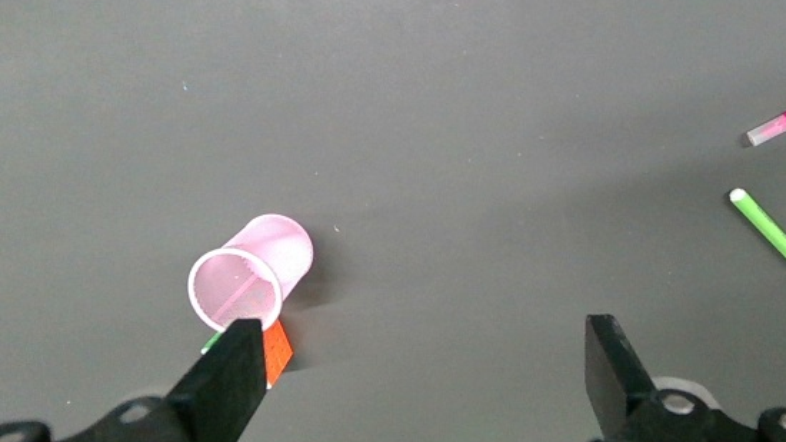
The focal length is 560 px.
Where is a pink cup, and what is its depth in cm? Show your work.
Pixel: (243, 279)
Endpoints: (205, 322), (301, 226)
Apparent size = √((301 − 205)² + (322 − 226)²) = 136 px
Real size ≈ 12.7 cm
Depth = focal length × real size ÷ apparent size = 560 × 12.7 ÷ 136 = 52.3 cm
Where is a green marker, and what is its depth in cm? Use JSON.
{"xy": [745, 202], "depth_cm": 52.7}
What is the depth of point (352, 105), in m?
0.550
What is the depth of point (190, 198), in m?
0.592
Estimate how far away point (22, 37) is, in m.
0.565
